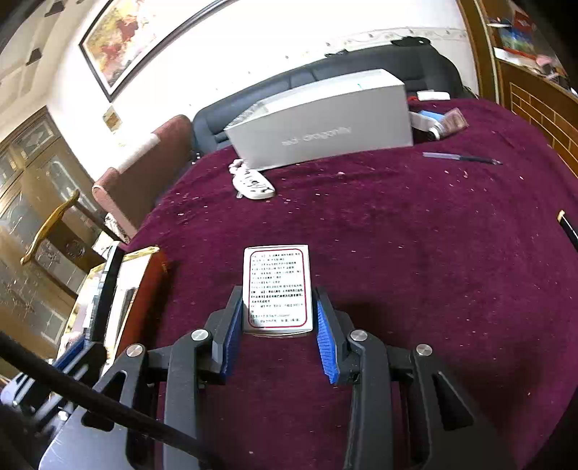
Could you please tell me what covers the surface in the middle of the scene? It is covered with a dark maroon or purple cloth.
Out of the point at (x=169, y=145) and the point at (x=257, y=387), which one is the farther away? point at (x=169, y=145)
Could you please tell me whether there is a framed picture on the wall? Yes, a framed picture hangs on the wall in the upper left.
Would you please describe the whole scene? A two-fingered gripper holds a small white card-like object with rows of printed marks and a reddish border above a surface covered in dark maroon cloth. A long pale box, a white object with a cord and a few slim pen-like items rest on the cloth. Dark upholstered seating, a framed picture and wooden furniture with glass panels are visible around the room.
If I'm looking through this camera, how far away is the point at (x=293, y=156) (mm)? 343
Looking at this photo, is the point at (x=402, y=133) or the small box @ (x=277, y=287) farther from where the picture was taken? point at (x=402, y=133)
